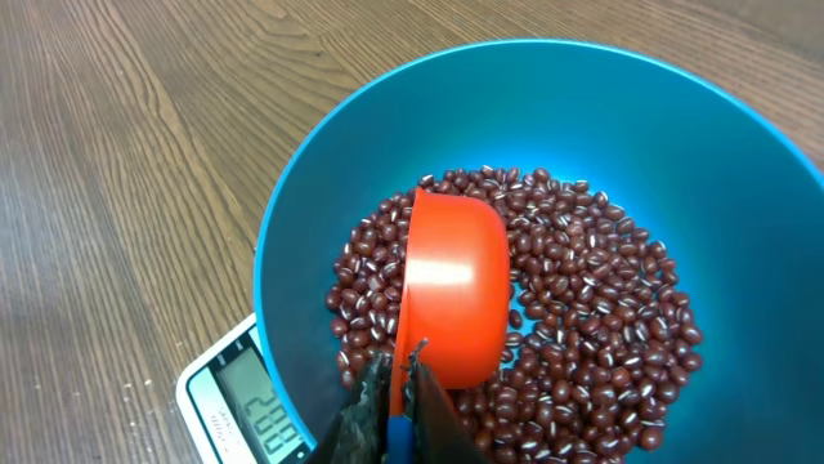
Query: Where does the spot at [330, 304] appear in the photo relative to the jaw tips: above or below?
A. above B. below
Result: A
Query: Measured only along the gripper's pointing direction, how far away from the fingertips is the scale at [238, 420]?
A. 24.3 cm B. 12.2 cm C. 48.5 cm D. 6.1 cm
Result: D
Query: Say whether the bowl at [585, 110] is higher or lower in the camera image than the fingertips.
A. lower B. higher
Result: B
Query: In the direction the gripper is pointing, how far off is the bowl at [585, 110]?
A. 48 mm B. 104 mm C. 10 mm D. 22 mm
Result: B
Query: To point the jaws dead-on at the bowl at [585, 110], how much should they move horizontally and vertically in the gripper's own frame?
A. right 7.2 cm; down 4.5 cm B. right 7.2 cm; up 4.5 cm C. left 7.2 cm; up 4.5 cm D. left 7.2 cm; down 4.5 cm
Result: B
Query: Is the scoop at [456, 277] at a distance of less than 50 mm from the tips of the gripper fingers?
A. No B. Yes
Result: B
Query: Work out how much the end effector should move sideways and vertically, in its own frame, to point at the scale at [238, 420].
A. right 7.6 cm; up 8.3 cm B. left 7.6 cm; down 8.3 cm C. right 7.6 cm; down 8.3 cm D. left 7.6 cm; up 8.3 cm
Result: B
